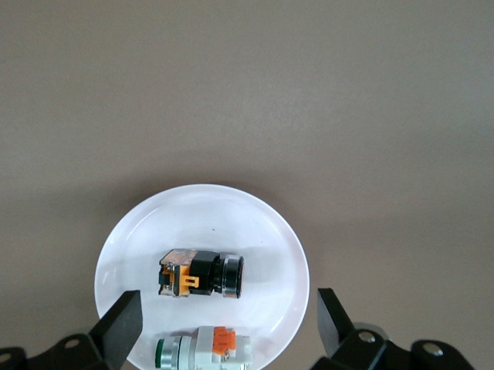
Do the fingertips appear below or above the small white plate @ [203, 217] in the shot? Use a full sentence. In the shot, the fingertips are below the small white plate @ [203, 217].
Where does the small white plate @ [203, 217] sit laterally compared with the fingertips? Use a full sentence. To line the gripper up with the small white plate @ [203, 217], it needs to move 2.8 cm left.
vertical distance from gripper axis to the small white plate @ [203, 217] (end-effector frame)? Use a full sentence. The tool-frame vertical offset from the gripper line to the small white plate @ [203, 217] comes out to 2.0 cm up.
